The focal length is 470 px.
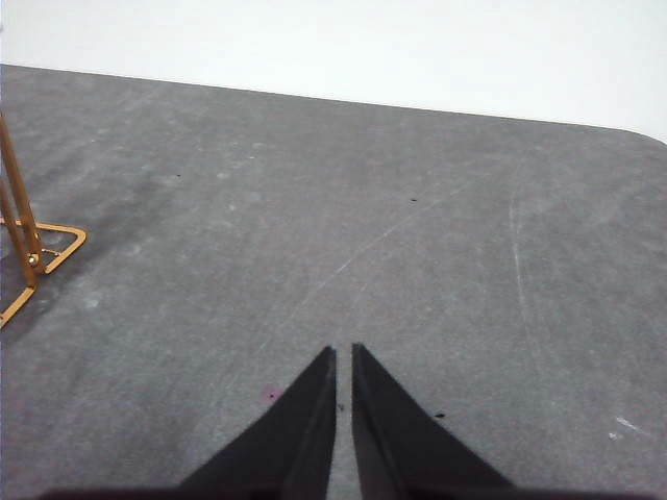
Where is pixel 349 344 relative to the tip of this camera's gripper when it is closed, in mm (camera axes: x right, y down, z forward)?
(4, 29, 164)

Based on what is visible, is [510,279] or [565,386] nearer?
[565,386]

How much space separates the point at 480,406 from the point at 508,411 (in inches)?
0.57

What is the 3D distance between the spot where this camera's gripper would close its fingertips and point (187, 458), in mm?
136

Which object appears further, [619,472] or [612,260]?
[612,260]

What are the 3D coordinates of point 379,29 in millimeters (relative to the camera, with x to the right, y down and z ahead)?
(51, -292, 630)

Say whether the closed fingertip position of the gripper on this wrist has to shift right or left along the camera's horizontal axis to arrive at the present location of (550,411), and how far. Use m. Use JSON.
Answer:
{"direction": "right", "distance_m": 0.114}

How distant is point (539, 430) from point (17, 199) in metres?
0.320

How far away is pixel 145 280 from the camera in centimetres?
31.7

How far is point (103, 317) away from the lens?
28.6cm

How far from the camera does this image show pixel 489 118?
2.268 feet

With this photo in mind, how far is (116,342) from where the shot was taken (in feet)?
0.889

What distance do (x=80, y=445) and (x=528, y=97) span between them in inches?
26.14

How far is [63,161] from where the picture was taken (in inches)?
17.57

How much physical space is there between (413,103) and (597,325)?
1.469ft

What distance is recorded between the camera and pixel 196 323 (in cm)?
28.9

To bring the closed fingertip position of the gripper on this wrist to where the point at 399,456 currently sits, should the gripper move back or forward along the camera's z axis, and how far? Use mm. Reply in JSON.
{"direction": "back", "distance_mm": 49}

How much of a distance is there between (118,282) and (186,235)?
68mm

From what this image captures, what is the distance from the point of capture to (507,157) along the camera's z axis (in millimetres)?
567

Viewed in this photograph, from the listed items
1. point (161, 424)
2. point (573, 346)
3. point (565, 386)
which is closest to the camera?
point (161, 424)

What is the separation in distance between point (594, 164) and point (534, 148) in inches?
2.86

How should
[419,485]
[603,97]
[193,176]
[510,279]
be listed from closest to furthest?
[419,485] < [510,279] < [193,176] < [603,97]

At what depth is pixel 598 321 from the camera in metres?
0.328

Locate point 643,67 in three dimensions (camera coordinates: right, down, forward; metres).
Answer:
(0.406, -0.244, 0.633)

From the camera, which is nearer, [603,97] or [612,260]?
[612,260]

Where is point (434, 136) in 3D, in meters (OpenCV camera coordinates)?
(0.118, -0.143, 0.602)

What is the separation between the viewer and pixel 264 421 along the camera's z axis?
8.5 cm
